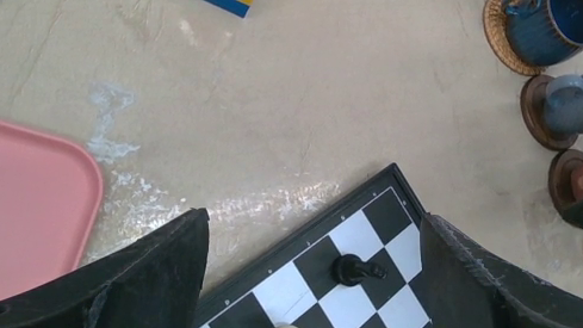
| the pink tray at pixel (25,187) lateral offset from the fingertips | left 189 mm |
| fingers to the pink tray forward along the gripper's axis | 95 mm |
